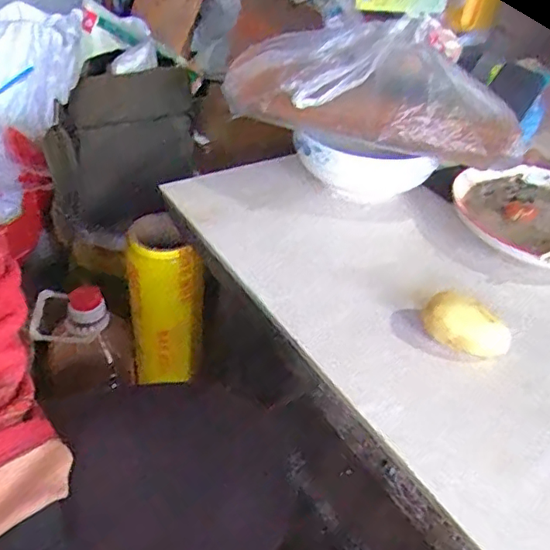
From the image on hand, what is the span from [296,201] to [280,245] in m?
0.063

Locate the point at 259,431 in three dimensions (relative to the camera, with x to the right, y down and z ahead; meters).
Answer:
(-0.018, 0.183, 0.662)

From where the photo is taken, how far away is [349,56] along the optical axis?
597 mm

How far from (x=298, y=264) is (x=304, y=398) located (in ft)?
0.480

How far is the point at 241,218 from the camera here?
0.651m

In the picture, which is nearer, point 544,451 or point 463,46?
point 544,451

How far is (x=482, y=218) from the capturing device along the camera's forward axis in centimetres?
66.2

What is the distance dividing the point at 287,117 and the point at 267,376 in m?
0.283

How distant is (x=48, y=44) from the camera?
1.013 meters

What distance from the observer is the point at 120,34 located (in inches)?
37.60

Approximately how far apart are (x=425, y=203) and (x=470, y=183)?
6.0 centimetres

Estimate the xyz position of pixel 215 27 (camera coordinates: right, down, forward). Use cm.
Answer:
(-11.0, -46.1, 104.9)

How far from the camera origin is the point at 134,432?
0.781 meters

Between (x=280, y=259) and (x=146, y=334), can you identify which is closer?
(x=280, y=259)

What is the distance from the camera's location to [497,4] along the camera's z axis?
84.6 centimetres

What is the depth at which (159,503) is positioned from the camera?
757 millimetres

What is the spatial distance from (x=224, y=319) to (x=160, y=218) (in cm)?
15.1

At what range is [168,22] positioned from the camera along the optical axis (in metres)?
1.131

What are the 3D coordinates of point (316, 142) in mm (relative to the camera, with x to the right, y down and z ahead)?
(46, -145, 619)

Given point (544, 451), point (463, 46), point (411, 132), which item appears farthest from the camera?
point (463, 46)

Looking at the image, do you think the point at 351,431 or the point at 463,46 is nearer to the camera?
the point at 351,431

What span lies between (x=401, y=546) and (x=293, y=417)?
0.163 meters

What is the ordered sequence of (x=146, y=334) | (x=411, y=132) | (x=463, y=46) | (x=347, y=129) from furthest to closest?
(x=463, y=46), (x=146, y=334), (x=347, y=129), (x=411, y=132)
